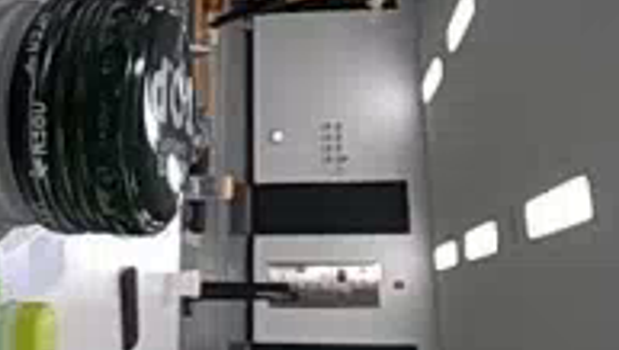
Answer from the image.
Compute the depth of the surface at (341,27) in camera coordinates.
~7.61 m
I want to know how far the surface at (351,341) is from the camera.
~7.53 m
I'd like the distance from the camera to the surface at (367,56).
~7.62 m
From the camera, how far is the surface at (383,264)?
~7.52 m
